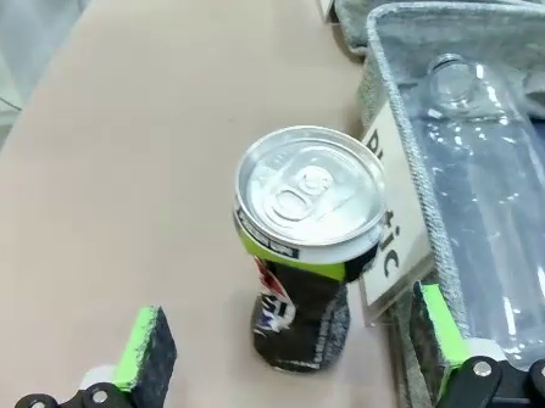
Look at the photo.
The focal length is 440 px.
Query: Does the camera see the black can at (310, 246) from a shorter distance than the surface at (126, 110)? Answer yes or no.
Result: Yes
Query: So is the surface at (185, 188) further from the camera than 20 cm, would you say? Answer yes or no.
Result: Yes
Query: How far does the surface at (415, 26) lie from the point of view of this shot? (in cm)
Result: 30.3 cm
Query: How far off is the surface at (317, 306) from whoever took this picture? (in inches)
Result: 7.0 in
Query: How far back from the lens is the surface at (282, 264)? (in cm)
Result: 15.4 cm
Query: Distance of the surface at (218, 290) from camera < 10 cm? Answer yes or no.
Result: No
